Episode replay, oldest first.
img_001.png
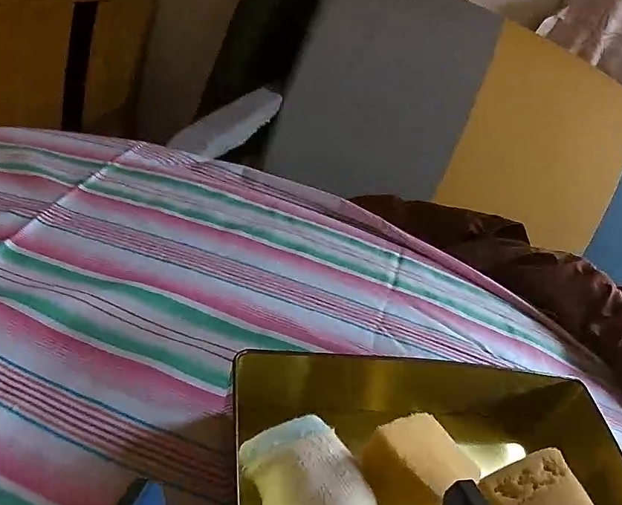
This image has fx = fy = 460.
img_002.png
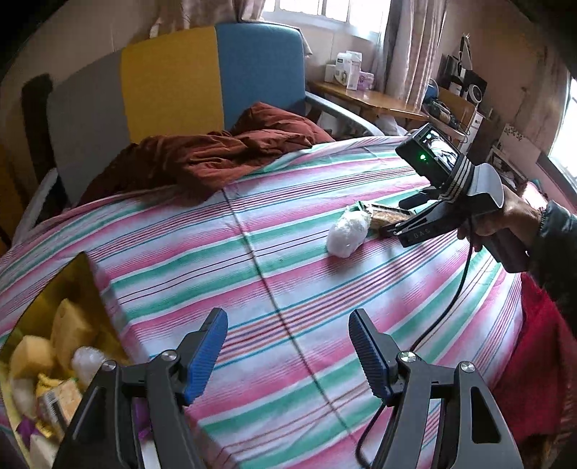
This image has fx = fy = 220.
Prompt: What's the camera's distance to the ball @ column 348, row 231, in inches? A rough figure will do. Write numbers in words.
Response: ten inches

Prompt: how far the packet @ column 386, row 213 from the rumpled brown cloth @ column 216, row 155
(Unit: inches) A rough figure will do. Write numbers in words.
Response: eleven inches

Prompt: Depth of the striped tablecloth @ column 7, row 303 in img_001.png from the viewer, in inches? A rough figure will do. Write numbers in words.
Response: eleven inches

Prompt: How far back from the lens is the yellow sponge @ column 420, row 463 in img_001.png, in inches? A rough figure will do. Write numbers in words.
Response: eight inches

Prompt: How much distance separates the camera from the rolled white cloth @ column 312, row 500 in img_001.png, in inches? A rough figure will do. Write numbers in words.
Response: seven inches

